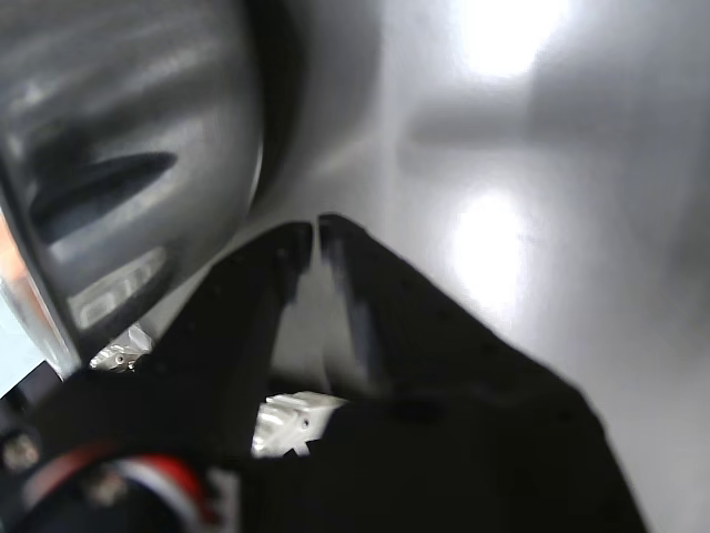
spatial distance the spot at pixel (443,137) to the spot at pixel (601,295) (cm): 7
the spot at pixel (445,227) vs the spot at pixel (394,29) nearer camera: spot at pixel (394,29)
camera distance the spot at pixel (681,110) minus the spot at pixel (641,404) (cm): -5
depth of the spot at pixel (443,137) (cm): 13
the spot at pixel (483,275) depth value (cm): 15
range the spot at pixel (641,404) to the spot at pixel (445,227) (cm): 10
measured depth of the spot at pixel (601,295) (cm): 12
